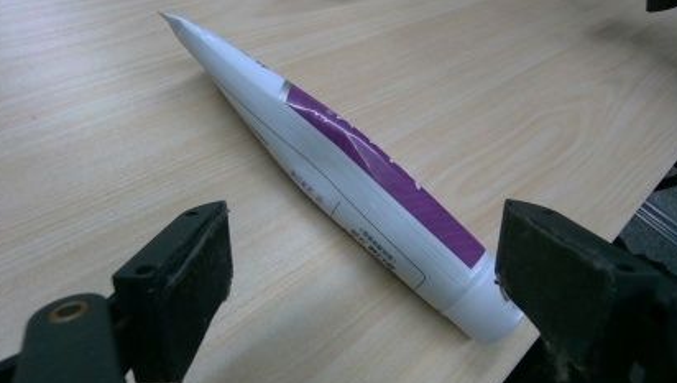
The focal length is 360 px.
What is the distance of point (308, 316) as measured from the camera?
0.438ft

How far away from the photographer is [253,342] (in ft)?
0.409

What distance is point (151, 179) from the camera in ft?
0.507

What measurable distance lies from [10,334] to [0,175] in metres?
0.068

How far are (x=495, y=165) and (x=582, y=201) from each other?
0.051 meters

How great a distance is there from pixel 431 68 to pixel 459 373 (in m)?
0.188

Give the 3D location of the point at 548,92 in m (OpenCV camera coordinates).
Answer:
(0.148, -0.069, 0.251)

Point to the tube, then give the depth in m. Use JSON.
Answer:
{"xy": [359, 161], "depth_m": 0.139}

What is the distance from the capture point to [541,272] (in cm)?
7.8

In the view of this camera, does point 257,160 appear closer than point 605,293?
No

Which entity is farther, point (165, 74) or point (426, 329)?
point (165, 74)

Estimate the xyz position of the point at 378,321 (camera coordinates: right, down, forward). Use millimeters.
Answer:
(16, 50, 137)

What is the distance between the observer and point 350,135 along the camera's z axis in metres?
0.142

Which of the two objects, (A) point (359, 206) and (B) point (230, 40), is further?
(B) point (230, 40)

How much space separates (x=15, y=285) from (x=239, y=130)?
0.345 feet

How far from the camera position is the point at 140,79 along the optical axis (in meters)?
0.187

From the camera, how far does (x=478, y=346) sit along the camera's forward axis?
0.456 feet

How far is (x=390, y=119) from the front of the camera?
0.205m
